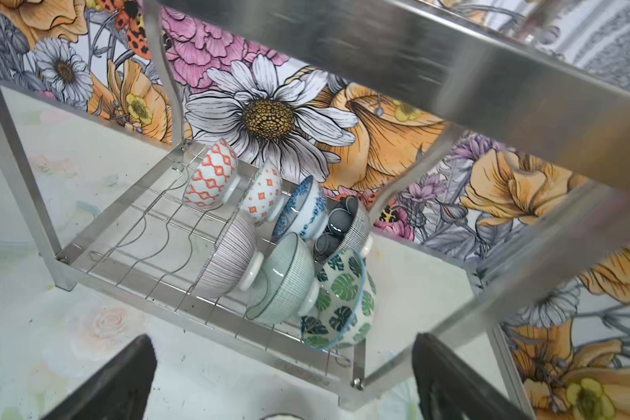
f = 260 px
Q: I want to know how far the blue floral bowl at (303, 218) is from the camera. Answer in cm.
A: 36.8
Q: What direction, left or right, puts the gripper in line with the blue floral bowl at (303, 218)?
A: right
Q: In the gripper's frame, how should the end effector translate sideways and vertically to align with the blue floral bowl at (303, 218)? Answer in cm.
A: right by 3.1; down by 10.1
